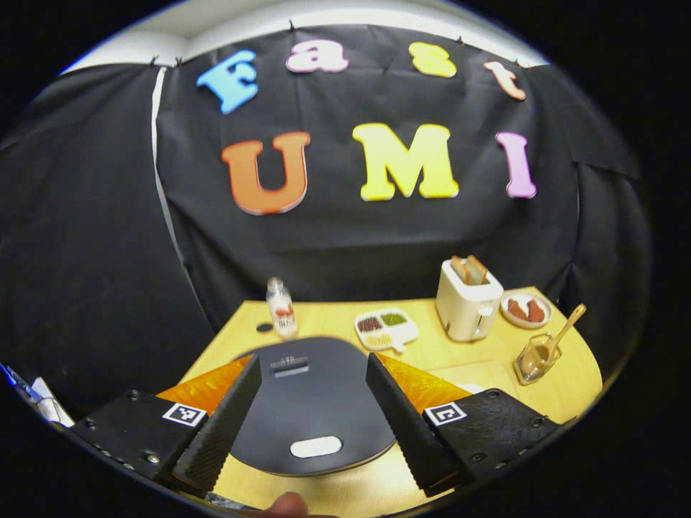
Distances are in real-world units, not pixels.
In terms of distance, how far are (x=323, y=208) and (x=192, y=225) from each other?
0.519 metres

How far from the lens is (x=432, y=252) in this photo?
74.7cm

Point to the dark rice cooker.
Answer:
(307, 402)

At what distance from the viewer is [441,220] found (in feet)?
2.350

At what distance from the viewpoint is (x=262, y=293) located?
82.5 centimetres

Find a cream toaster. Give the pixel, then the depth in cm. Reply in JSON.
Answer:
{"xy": [467, 299], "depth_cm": 43.6}

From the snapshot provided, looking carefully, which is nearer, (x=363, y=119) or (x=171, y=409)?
(x=171, y=409)

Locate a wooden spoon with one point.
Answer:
(568, 323)

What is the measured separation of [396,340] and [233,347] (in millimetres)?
421

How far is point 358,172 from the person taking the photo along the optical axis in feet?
2.260

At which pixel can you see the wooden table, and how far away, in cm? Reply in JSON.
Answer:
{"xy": [437, 360], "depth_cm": 44.6}

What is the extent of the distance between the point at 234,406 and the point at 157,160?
1.000 m

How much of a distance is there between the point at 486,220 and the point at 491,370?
1.849ft

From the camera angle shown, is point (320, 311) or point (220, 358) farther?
point (320, 311)

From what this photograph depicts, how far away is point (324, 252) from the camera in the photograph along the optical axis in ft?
2.459

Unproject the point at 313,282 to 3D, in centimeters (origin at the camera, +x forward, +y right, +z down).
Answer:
(78.7, -11.0, 9.2)

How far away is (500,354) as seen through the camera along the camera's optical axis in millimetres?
422

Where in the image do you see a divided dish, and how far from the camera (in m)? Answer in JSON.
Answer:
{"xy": [386, 329], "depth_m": 0.552}

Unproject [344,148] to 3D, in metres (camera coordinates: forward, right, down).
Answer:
(0.670, 0.005, -0.407)

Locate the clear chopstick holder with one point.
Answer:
[535, 358]

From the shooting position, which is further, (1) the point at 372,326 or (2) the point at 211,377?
(1) the point at 372,326

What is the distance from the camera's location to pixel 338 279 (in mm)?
780

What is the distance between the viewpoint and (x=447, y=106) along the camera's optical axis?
57.4 cm
